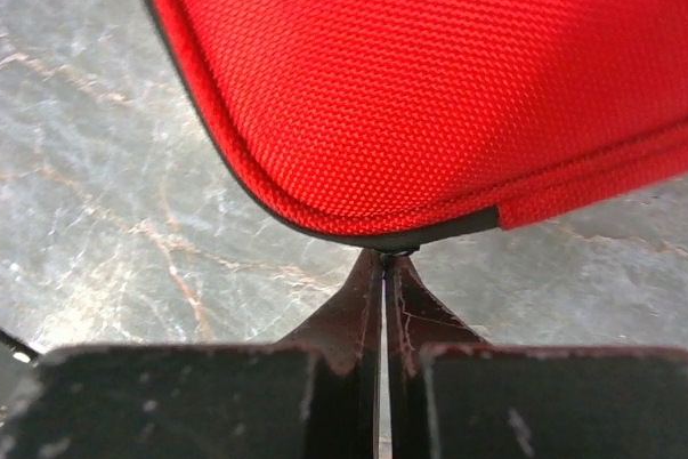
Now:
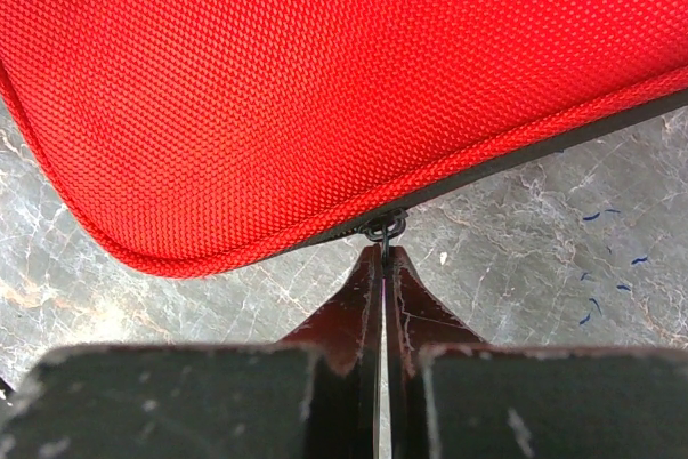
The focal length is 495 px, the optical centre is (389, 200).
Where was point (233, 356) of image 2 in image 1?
on the gripper
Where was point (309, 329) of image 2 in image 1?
on the gripper
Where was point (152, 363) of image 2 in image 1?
on the gripper
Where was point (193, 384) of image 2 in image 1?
on the gripper
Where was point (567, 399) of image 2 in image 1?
on the gripper
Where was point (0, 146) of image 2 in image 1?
out of view
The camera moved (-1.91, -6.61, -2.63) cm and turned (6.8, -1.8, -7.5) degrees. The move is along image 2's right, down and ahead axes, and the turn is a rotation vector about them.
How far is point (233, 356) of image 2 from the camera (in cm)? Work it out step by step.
In image 1: it moves with the camera, so can't triangulate
Depth ≈ 3.4 cm
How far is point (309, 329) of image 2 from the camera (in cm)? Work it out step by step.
In image 1: it moves with the camera, so can't triangulate
Depth ≈ 8.6 cm
